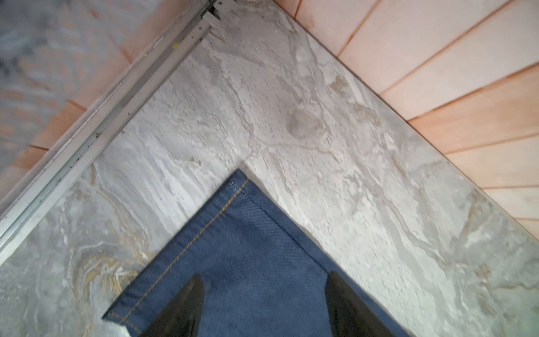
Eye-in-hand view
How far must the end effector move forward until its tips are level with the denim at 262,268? 6.4 centimetres
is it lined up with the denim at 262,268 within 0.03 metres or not No
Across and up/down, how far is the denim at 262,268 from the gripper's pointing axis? 0.1 centimetres right, then 7.1 centimetres down
